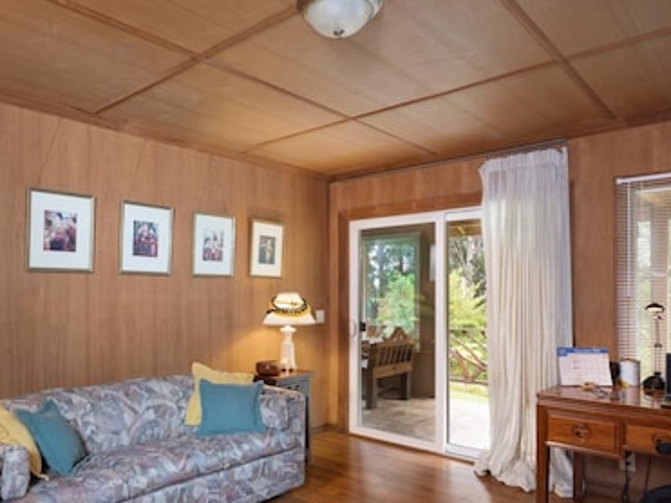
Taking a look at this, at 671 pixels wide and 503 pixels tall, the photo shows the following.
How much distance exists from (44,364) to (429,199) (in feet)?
11.0

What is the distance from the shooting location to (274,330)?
4890mm

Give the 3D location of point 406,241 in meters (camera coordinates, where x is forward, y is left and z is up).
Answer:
(5.08, -0.62, 0.08)

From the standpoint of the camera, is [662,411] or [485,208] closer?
[662,411]

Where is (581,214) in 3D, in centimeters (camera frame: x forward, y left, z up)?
(414, -171, 24)

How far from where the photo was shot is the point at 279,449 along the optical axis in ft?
11.3

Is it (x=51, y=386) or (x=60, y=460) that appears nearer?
(x=60, y=460)

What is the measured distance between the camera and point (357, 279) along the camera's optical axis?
536cm

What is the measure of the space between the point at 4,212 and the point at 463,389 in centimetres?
379

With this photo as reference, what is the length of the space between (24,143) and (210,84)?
4.04ft

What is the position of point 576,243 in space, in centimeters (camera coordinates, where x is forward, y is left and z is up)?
(415, -169, 4)

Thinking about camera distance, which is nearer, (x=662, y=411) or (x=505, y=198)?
(x=662, y=411)

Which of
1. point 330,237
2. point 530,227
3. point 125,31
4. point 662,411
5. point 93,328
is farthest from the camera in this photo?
point 330,237

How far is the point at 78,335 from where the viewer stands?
3.34 meters

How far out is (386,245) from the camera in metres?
5.22

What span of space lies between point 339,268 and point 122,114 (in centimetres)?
265

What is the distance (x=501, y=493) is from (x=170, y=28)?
362cm

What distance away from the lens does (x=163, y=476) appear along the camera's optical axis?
8.90ft

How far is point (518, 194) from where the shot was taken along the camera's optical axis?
428 cm

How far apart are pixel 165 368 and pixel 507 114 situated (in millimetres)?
2971

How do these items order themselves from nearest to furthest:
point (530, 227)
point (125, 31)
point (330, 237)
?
point (125, 31)
point (530, 227)
point (330, 237)

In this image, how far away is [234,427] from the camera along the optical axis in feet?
11.1

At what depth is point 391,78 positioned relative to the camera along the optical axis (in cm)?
310
